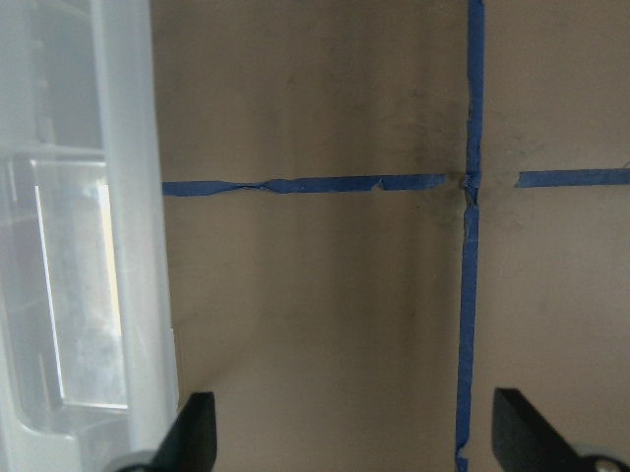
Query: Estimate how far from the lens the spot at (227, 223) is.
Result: About 31 centimeters.
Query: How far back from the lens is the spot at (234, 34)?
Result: About 28 centimeters.
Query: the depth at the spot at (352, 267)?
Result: About 31 centimeters.
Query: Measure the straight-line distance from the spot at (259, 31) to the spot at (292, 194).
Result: About 10 centimeters.
